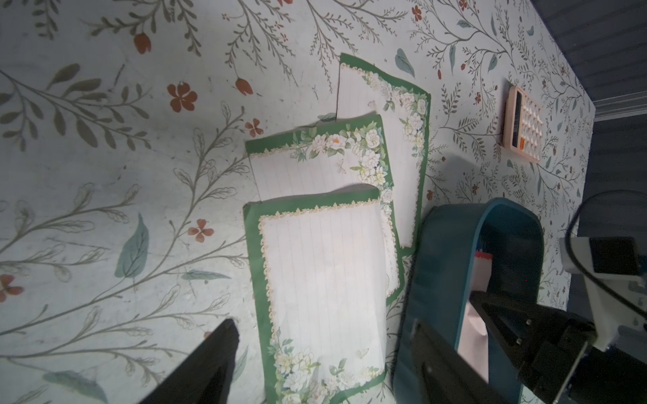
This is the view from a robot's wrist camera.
Are my finger tips less than 300 mm off from the pinkish calculator? -> no
How far off is the box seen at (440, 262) from the hand's fingertips? -> 171 mm
